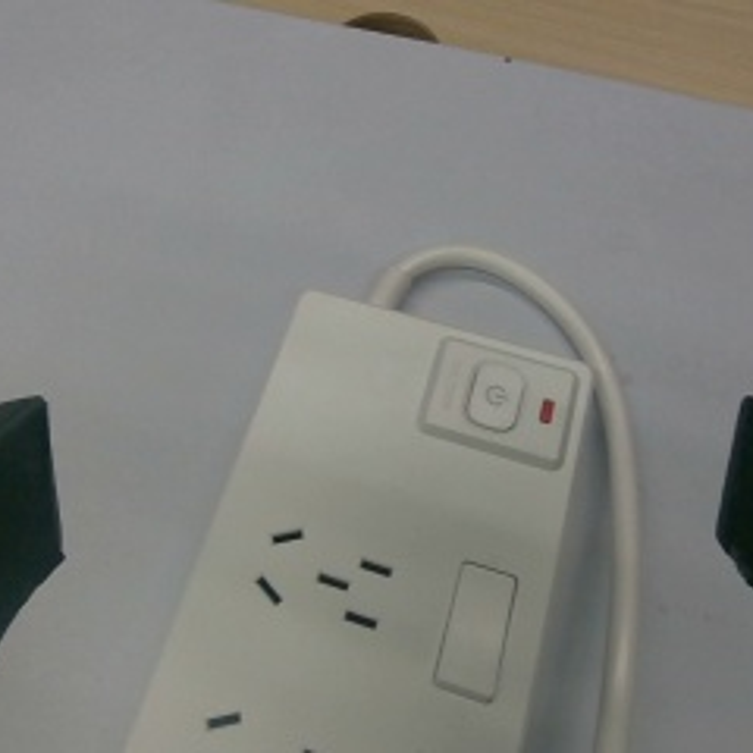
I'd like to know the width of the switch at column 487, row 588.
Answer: 0.5 inches
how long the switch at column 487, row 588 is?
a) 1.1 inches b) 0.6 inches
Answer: a)
